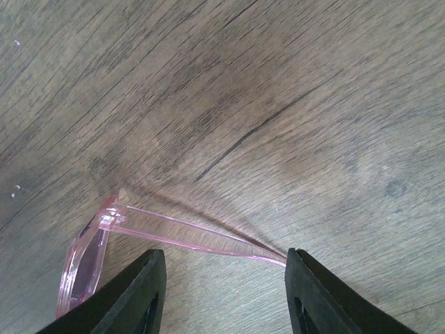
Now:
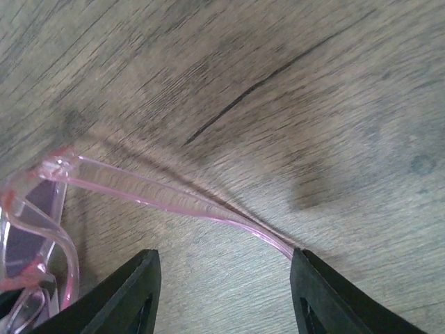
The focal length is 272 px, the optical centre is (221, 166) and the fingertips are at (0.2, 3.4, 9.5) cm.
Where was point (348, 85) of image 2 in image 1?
[327, 128]
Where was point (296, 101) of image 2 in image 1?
[286, 142]
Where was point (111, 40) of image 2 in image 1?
[128, 100]
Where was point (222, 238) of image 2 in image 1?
[231, 260]
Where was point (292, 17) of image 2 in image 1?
[277, 77]
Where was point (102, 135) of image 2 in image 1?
[122, 177]
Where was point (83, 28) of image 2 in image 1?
[104, 91]
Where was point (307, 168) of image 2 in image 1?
[300, 197]
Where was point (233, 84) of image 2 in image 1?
[233, 131]
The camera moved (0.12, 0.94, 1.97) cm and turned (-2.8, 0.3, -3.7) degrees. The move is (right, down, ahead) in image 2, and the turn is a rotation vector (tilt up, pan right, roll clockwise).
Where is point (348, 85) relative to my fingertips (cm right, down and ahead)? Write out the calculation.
Match in image 1: (327, 128)
Lens distortion: small
With the camera's turn undone = (327, 128) rotated by (2.8, -0.3, 3.7) degrees = (329, 121)
Parallax in y = 121 - 85 = 36 px
Pixels from centre = 121 - 166 = -45 px
Depth = (focal length · move down - pixels from centre · move ahead) / parallax = (272 · 0.94 - (-45) · 1.97) / 36 = (255.68 - (-88.65)) / 36 = 344.33 / 36 = 9.6 cm
Right of the camera = (x - centre x) · depth / focal length = (348 - 221) · 9.6 / 272 = 4.5 cm
Down from the camera = (y - centre y) · depth / focal length = (85 - 166) · 9.6 / 272 = -2.9 cm
From the fingertips = (right, down, depth) - fingertips = (4.5, -2.9, 9.6) - (0.2, 3.4, 9.5) = (4.3, -6.3, 0.1) cm
Would closing now pinch that exact spot? no
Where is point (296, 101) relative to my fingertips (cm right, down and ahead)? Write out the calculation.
Match in image 1: (286, 142)
Lens distortion: small
With the camera's turn undone = (286, 142) rotated by (2.8, -0.3, 3.7) degrees = (287, 133)
Parallax in y = 133 - 101 = 32 px
Pixels from centre = 133 - 166 = -33 px
Depth = (focal length · move down - pixels from centre · move ahead) / parallax = (272 · 0.94 - (-33) · 1.97) / 32 = (255.68 - (-65.01)) / 32 = 320.69 / 32 = 10.0 cm
Right of the camera = (x - centre x) · depth / focal length = (296 - 221) · 10.0 / 272 = 2.8 cm
Down from the camera = (y - centre y) · depth / focal length = (101 - 166) · 10.0 / 272 = -2.4 cm
From the fingertips = (right, down, depth) - fingertips = (2.8, -2.4, 10.0) - (0.2, 3.4, 9.5) = (2.6, -5.8, 0.5) cm
Would closing now pinch that exact spot? no
